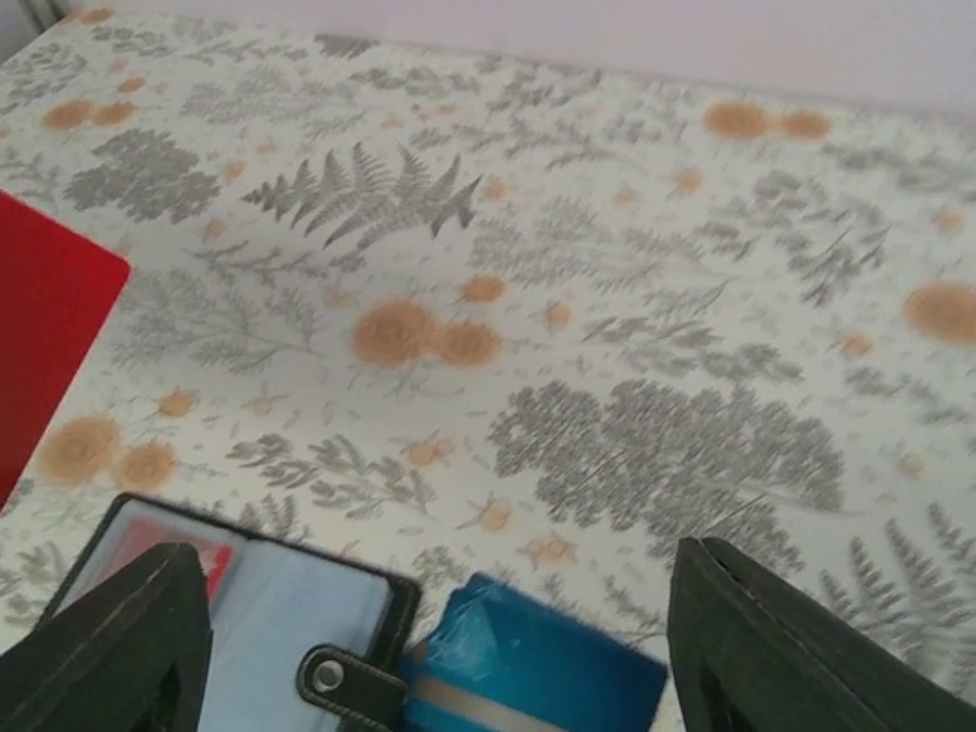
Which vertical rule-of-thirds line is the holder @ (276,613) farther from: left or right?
right
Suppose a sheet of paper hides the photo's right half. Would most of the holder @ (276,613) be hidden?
no
